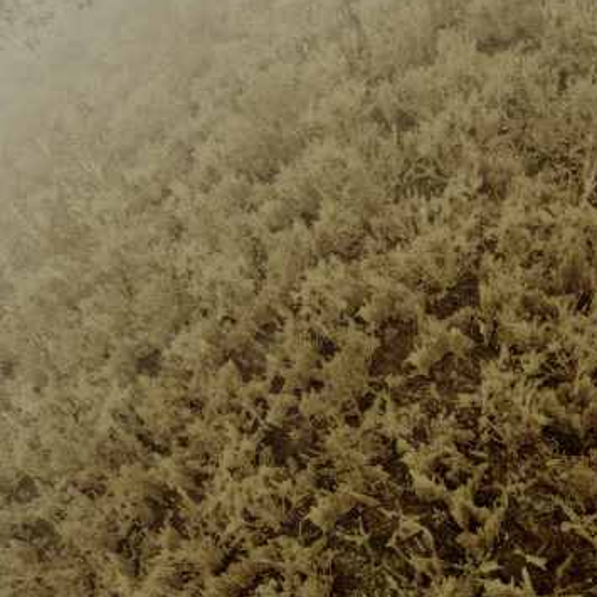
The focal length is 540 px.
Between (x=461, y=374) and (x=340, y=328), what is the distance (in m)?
0.96

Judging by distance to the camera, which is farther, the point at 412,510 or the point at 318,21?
the point at 318,21

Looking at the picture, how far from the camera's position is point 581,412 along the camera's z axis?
3.50 metres

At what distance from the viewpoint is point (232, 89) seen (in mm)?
7734

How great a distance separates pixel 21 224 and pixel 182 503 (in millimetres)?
4875

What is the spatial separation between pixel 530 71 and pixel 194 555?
4.96 m

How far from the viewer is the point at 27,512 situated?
459 cm

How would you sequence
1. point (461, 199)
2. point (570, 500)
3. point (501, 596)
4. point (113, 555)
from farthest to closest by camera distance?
point (461, 199)
point (113, 555)
point (570, 500)
point (501, 596)

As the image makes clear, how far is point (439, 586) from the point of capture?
9.86 feet

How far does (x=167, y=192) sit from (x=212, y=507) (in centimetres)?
484

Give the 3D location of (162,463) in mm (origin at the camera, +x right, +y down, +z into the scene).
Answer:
(-1112, 1345, 4117)

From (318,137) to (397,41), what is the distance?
1207 mm

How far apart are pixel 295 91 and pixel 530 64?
259 centimetres

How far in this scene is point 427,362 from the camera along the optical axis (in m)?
4.19

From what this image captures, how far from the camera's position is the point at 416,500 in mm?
3627

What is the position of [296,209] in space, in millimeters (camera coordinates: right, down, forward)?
(-59, -875, 5863)

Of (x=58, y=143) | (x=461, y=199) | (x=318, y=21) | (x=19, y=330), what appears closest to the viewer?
(x=461, y=199)

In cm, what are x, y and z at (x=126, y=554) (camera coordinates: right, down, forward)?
(-146, 218, 417)

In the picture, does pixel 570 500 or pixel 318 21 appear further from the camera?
pixel 318 21

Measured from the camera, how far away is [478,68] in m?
5.77

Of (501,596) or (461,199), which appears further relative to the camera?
(461,199)

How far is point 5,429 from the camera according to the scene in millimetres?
5695

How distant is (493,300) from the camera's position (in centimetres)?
414
